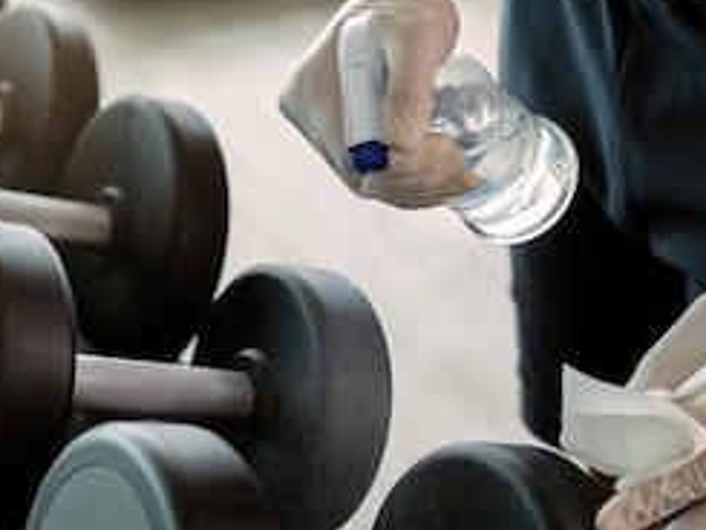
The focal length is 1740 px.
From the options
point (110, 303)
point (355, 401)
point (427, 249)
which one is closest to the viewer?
point (355, 401)

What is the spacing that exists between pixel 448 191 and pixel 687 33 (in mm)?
184

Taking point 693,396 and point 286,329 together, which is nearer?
point 693,396

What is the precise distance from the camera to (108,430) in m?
0.85

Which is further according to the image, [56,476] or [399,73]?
[399,73]

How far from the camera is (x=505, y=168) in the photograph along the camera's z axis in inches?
49.3

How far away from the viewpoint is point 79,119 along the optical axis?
141cm

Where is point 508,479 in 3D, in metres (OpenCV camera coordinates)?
(0.08, 0.11, 0.89)

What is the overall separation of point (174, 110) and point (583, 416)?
483 mm

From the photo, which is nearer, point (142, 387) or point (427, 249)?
point (142, 387)

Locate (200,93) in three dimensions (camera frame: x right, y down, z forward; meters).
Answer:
(-0.28, -0.31, 3.20)

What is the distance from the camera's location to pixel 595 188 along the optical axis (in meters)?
1.27

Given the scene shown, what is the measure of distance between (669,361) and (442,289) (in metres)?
1.76

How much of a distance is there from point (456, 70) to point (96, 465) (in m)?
0.49

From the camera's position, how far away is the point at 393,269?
9.05ft

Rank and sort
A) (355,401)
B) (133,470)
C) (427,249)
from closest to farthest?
1. (133,470)
2. (355,401)
3. (427,249)

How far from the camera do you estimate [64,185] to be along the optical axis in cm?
138

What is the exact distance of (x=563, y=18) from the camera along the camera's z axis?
50.5 inches

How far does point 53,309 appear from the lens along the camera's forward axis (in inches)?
39.6

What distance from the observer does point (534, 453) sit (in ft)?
2.98

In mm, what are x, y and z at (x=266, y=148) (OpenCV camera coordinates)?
(-152, -203, 3050)

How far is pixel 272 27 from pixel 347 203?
0.70m

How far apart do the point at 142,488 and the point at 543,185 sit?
1.71 ft
